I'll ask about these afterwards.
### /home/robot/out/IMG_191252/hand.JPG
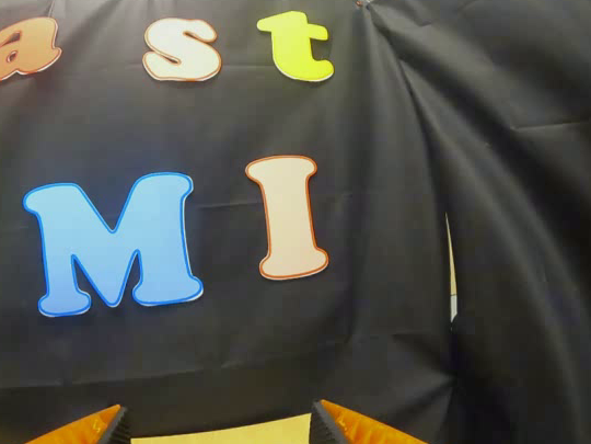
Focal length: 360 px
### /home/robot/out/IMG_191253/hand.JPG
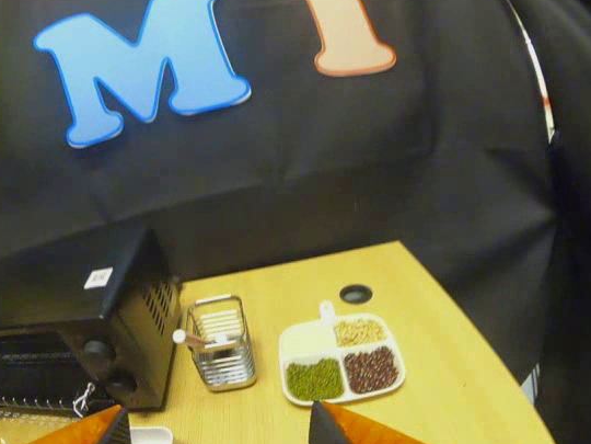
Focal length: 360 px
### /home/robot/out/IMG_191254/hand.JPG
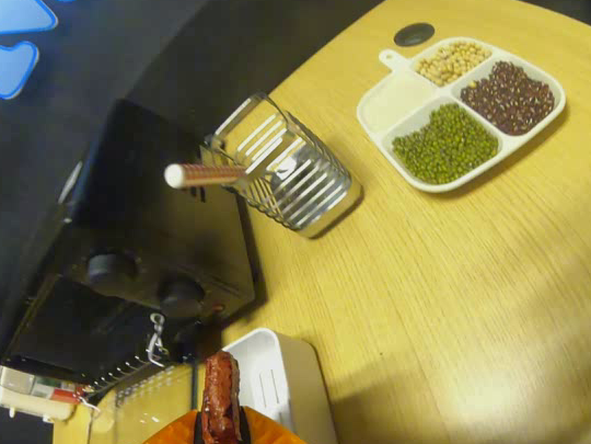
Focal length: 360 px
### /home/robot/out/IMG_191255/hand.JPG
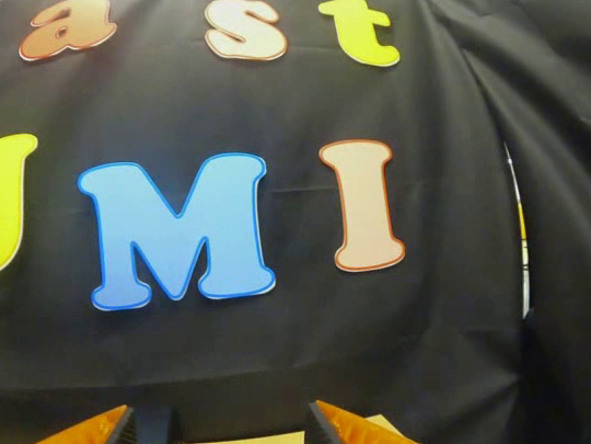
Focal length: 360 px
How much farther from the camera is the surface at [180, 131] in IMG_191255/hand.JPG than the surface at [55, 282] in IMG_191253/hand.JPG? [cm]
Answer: 25.6 cm
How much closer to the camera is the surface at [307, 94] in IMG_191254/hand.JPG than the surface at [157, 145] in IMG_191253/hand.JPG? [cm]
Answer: 14.9 cm
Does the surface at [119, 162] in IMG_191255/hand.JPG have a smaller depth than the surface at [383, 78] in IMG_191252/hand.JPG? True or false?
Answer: true
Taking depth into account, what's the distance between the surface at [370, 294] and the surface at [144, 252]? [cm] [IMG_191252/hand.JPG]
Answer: 51.2 cm
